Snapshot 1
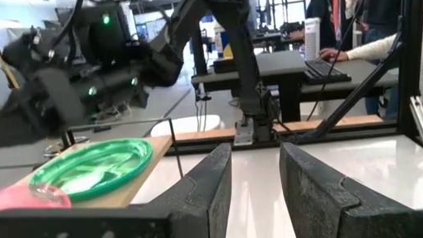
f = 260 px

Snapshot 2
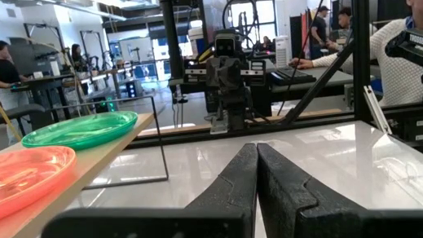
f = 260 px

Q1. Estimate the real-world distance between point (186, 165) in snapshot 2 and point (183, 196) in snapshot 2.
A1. approximately 135 mm

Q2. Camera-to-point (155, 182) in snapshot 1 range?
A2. approximately 614 mm

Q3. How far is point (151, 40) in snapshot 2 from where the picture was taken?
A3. approximately 4575 mm

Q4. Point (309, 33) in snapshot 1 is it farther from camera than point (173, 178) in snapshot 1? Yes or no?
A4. yes

